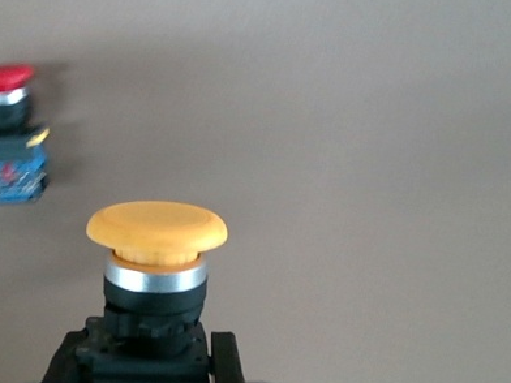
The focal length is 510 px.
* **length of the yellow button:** 1.7 inches
